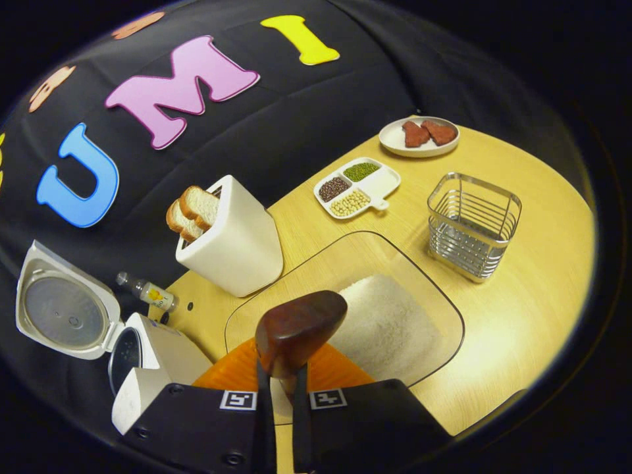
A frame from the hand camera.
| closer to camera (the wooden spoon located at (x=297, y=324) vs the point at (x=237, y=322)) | the wooden spoon located at (x=297, y=324) |
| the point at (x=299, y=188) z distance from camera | 55 cm |
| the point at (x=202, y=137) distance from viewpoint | 44 cm |
